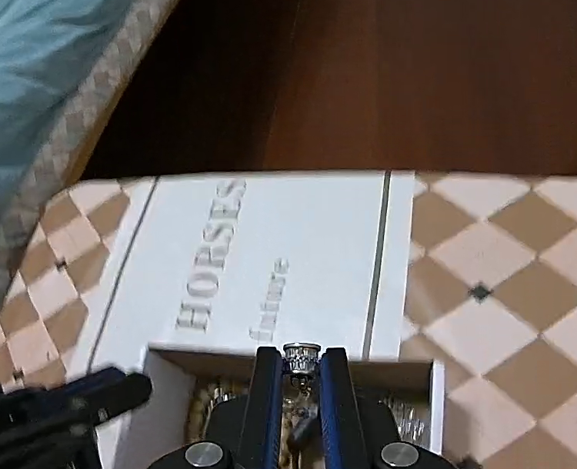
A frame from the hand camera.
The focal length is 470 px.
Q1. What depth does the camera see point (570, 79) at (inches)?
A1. 37.5in

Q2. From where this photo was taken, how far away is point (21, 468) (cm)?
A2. 12.7cm

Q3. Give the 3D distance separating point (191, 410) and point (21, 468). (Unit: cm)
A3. 19.7cm

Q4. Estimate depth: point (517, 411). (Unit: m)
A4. 0.262m

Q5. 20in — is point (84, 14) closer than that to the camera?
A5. no

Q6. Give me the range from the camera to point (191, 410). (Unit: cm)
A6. 31.7cm

